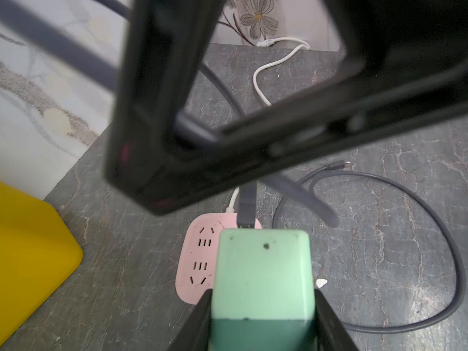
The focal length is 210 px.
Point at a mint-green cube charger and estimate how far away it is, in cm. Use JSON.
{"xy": [263, 306], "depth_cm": 7.2}
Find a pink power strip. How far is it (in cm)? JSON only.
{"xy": [195, 274], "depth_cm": 23.0}
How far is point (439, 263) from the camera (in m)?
0.230
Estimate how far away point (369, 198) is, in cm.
27.7
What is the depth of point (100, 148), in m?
0.402
